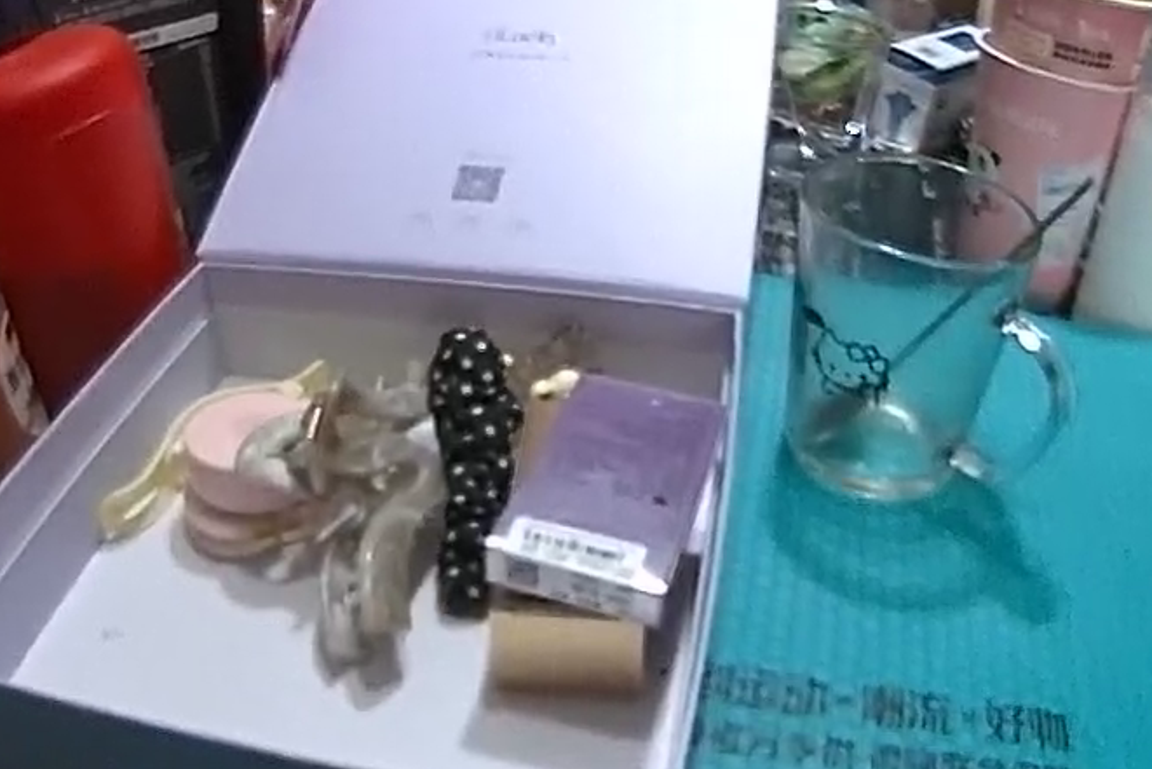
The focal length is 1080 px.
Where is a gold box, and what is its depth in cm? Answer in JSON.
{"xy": [576, 654], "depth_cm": 30.1}
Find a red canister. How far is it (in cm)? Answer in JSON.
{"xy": [61, 206], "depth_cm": 36.8}
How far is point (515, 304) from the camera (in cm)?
39.8
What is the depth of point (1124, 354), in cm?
45.4
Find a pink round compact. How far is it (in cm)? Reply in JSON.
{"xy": [239, 459], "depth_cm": 34.0}
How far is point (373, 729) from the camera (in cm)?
30.6
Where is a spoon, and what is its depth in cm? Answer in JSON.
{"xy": [959, 304], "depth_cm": 32.3}
